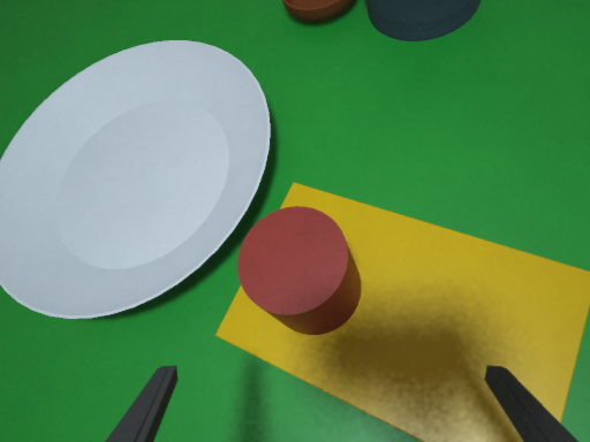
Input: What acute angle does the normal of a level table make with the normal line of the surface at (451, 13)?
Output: Approximately 89°.
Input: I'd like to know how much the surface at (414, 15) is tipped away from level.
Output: Approximately 89°.
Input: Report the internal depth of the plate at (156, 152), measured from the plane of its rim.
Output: Approximately 2cm.
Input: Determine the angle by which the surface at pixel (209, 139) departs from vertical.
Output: Approximately 90°.
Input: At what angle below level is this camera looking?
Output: Approximately 61°.
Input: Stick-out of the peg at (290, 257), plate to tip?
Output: Approximately 5cm.
